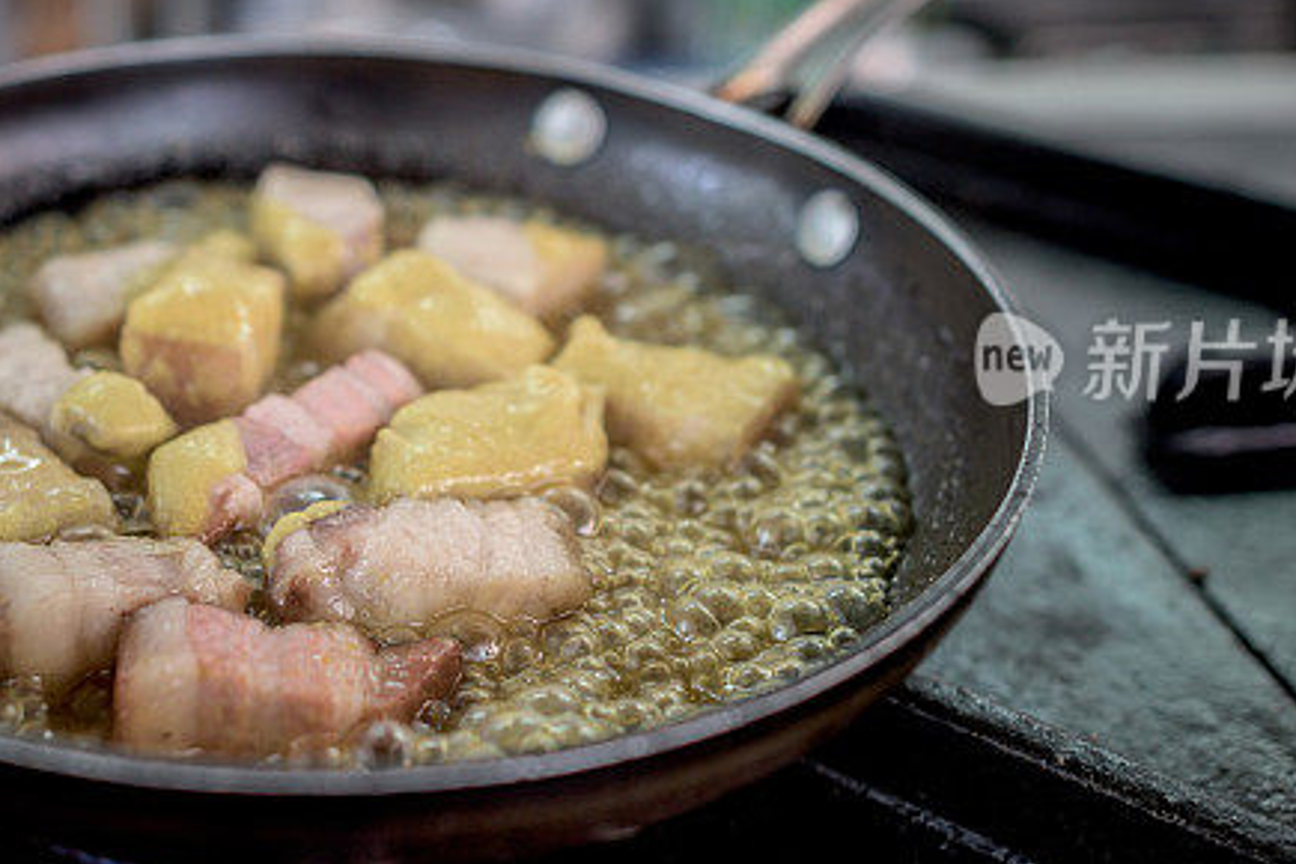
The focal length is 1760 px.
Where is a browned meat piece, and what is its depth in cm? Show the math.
Pixel: (260, 683)
Edges: (114, 680), (454, 680)
Span in the image = 454 - 114 = 340 px
True span ≈ 5.6 cm
Distance = focal length · true span / span in the image = 1760 · 5.6 / 340 = 29.0 cm
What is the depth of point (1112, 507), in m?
0.396
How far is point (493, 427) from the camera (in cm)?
36.6
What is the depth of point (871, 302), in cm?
40.3
